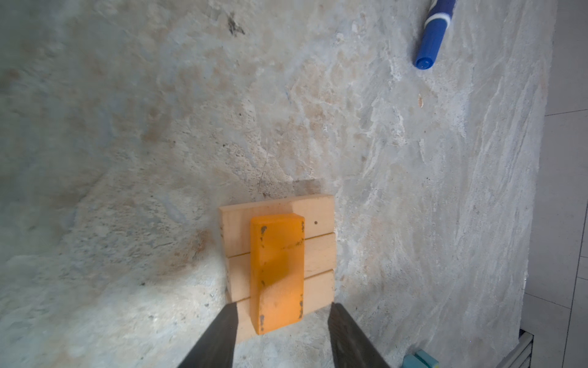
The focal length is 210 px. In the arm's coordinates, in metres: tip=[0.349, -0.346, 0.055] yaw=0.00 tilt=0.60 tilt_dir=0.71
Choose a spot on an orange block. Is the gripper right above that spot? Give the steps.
Orange block: pixel (276, 274)
Going straight down, the gripper lands at: (267, 296)
Error right in the picture ≈ 0.005 m
Error up in the picture ≈ 0.011 m
Picture right, in the arm's axes = (cos(yaw), sin(yaw)) = (cos(0.00), sin(0.00)) = (1.000, 0.000)
Picture up, in the arm's axes = (-sin(yaw), cos(yaw)) = (0.000, 1.000)
Move = error right * picture right + error up * picture up = 0.005 * (1.000, 0.000) + 0.011 * (0.000, 1.000) = (0.005, 0.011) m
New position = tip + move = (0.349, -0.346) + (0.005, 0.011) = (0.354, -0.335) m
Distance to move = sqrt(0.005^2 + 0.011^2) = 0.012 m
Lined up (within 0.02 m)? 0.012 < 0.02, so yes
